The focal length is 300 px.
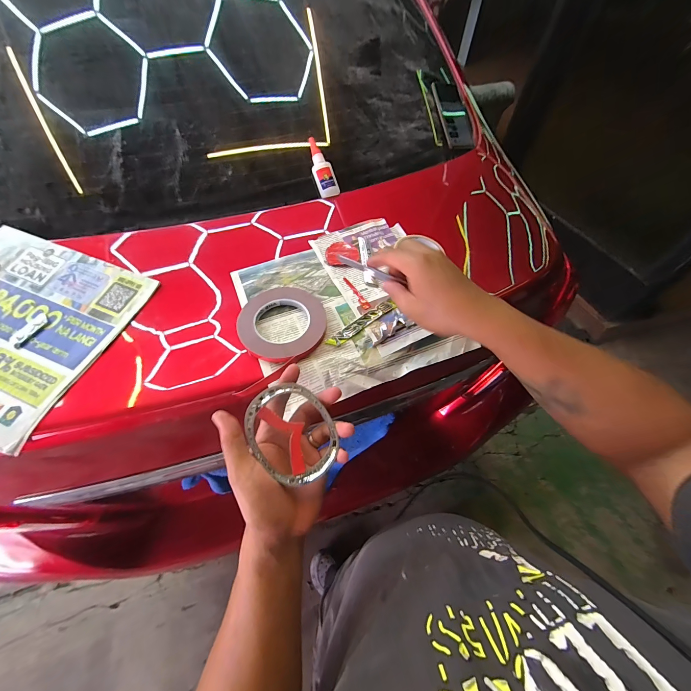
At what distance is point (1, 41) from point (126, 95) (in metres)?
0.237

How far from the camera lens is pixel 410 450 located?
4.245 ft

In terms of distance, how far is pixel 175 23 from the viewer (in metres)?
0.585

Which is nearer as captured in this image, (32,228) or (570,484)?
(32,228)

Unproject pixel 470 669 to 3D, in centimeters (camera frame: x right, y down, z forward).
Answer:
(8.5, 22.1, 20.4)

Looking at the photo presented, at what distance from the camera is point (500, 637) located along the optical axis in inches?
8.98

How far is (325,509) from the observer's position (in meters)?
1.363

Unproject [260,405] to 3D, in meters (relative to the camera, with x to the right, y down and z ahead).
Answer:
(-0.089, 0.063, 0.311)

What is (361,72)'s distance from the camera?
659mm

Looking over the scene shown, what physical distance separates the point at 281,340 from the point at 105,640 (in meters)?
1.552

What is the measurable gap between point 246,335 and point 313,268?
0.550 feet

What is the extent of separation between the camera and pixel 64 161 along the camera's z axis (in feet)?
1.712

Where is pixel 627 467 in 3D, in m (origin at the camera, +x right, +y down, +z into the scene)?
(0.292, 0.126, 0.308)

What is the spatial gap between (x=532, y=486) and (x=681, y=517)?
134.1cm

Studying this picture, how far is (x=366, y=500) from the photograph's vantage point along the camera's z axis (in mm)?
1352

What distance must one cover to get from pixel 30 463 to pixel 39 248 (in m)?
0.629

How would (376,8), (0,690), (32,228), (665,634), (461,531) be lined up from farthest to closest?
1. (0,690)
2. (376,8)
3. (32,228)
4. (461,531)
5. (665,634)

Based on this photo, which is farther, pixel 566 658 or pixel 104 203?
pixel 104 203

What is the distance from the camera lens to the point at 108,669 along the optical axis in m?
1.073

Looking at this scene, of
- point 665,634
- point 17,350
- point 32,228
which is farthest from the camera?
point 32,228

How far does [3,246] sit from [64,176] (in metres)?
0.155

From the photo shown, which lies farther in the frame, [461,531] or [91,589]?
[91,589]

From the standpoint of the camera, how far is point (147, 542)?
2.472ft
